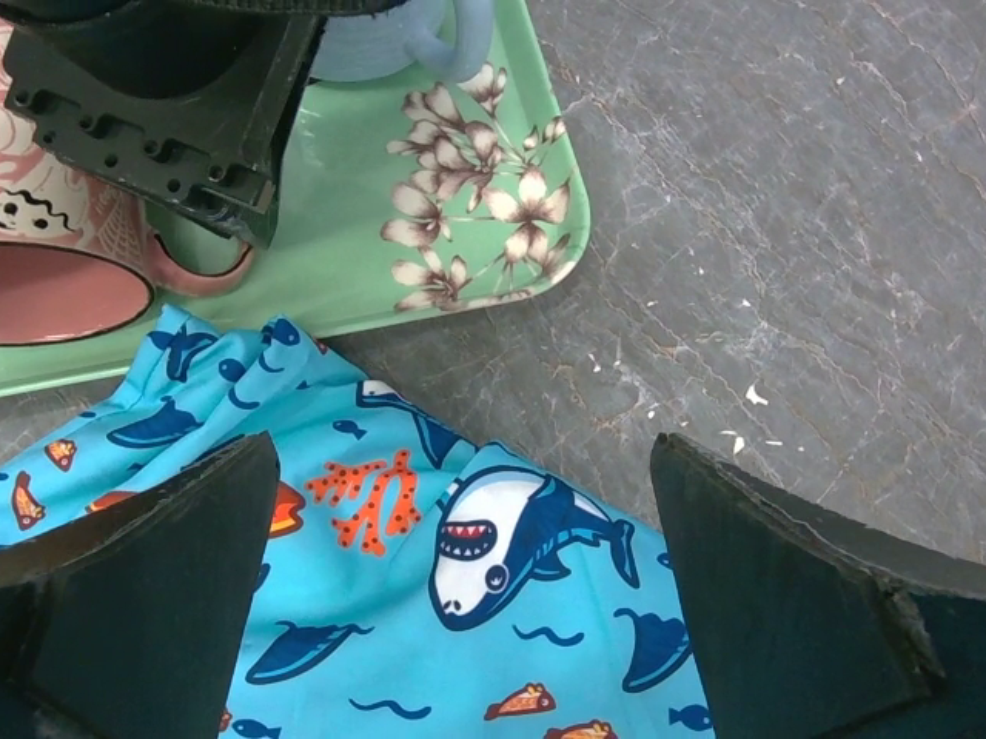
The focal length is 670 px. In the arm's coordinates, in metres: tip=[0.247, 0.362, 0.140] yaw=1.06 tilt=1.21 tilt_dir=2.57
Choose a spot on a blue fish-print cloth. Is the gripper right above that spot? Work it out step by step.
Blue fish-print cloth: pixel (466, 615)
Spot straight below the gripper: (425, 502)
Offset right in the picture: about 0.012 m
Offset up in the picture: about -0.039 m
Picture right, in the arm's axes = (cos(yaw), sin(yaw)) = (cos(1.06), sin(1.06)) = (0.489, 0.872)
Picture up, in the arm's axes = (-sin(yaw), cos(yaw)) = (-0.872, 0.489)
Move = offset right * picture right + offset up * picture up = 0.012 * (0.489, 0.872) + (-0.039) * (-0.872, 0.489) = (0.040, -0.009) m
Goal = tip + move = (0.247, 0.362) + (0.040, -0.009) = (0.287, 0.353) m
Distance to move = sqrt(0.040^2 + (-0.009)^2) = 0.041 m
Lined up (within 0.02 m)? 0.041 >= 0.02, so no
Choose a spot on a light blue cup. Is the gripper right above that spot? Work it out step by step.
Light blue cup: pixel (370, 45)
Spot straight below the gripper: (425, 502)
Offset right in the picture: about -0.029 m
Offset up in the picture: about 0.201 m
Picture right, in the arm's axes = (cos(yaw), sin(yaw)) = (cos(1.06), sin(1.06)) = (0.489, 0.872)
Picture up, in the arm's axes = (-sin(yaw), cos(yaw)) = (-0.872, 0.489)
Move = offset right * picture right + offset up * picture up = -0.029 * (0.489, 0.872) + 0.201 * (-0.872, 0.489) = (-0.189, 0.073) m
Goal = tip + move = (0.247, 0.362) + (-0.189, 0.073) = (0.058, 0.435) m
Distance to move = sqrt((-0.189)^2 + 0.073^2) = 0.203 m
Lined up (within 0.02 m)? 0.203 >= 0.02, so no
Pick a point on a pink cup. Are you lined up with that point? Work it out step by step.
Pink cup: pixel (48, 231)
Spot straight below the gripper: (425, 502)
Offset right in the picture: about -0.121 m
Offset up in the picture: about 0.072 m
Picture right, in the arm's axes = (cos(yaw), sin(yaw)) = (cos(1.06), sin(1.06)) = (0.489, 0.872)
Picture up, in the arm's axes = (-sin(yaw), cos(yaw)) = (-0.872, 0.489)
Move = offset right * picture right + offset up * picture up = -0.121 * (0.489, 0.872) + 0.072 * (-0.872, 0.489) = (-0.122, -0.070) m
Goal = tip + move = (0.247, 0.362) + (-0.122, -0.070) = (0.125, 0.292) m
Distance to move = sqrt((-0.122)^2 + (-0.070)^2) = 0.141 m
Lined up (within 0.02 m)? 0.141 >= 0.02, so no
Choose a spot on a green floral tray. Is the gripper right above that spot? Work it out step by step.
Green floral tray: pixel (433, 227)
Spot straight below the gripper: (425, 502)
Offset right in the picture: about 0.003 m
Offset up in the picture: about 0.127 m
Picture right, in the arm's axes = (cos(yaw), sin(yaw)) = (cos(1.06), sin(1.06)) = (0.489, 0.872)
Picture up, in the arm's axes = (-sin(yaw), cos(yaw)) = (-0.872, 0.489)
Move = offset right * picture right + offset up * picture up = 0.003 * (0.489, 0.872) + 0.127 * (-0.872, 0.489) = (-0.109, 0.065) m
Goal = tip + move = (0.247, 0.362) + (-0.109, 0.065) = (0.138, 0.427) m
Distance to move = sqrt((-0.109)^2 + 0.065^2) = 0.127 m
Lined up (within 0.02 m)? 0.127 >= 0.02, so no
